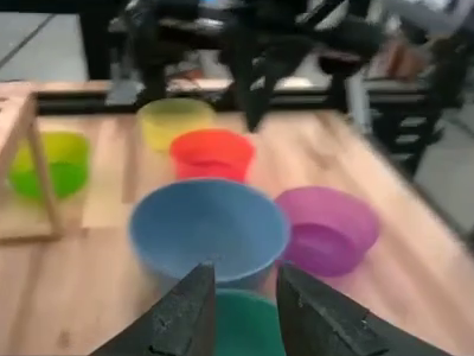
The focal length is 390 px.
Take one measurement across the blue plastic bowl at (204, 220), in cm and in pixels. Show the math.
Physical size ~ 14.8 cm
Edge pixels: (129, 230), (289, 235)
Size in pixels = sqrt((289 - 129)**2 + (235 - 230)**2) = 160 px
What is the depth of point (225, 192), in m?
0.417
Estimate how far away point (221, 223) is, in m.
0.428
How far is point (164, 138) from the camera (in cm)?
59.5
